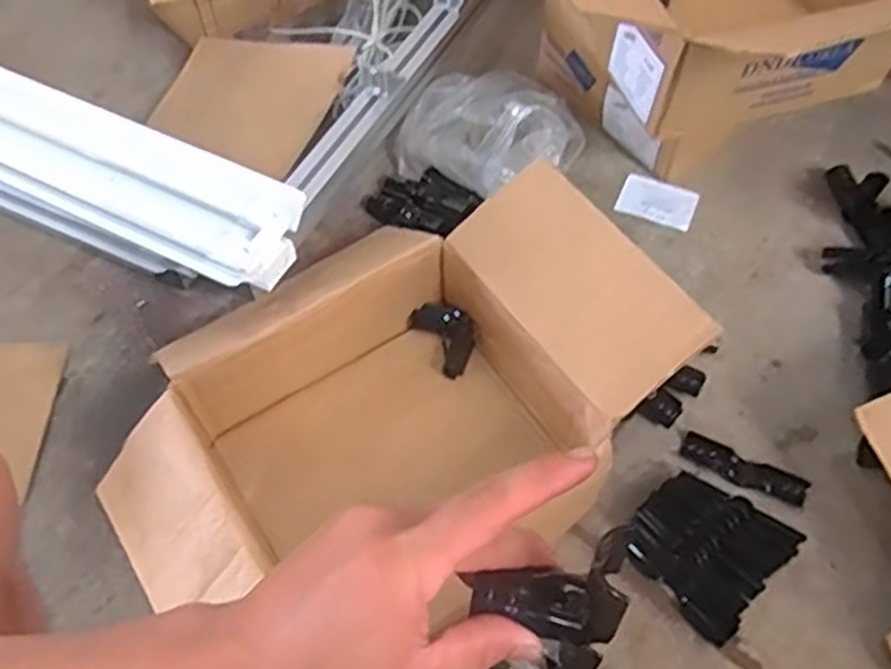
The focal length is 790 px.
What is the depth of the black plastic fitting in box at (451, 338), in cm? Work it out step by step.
Edge pixels: (414, 309), (463, 374)
Real span: about 8.8 cm
Span in pixels = sqrt((463 - 414)^2 + (374 - 309)^2) = 81 px
Depth = focal length * real span / span in pixels = 790 * 8.8 / 81 = 85.8 cm
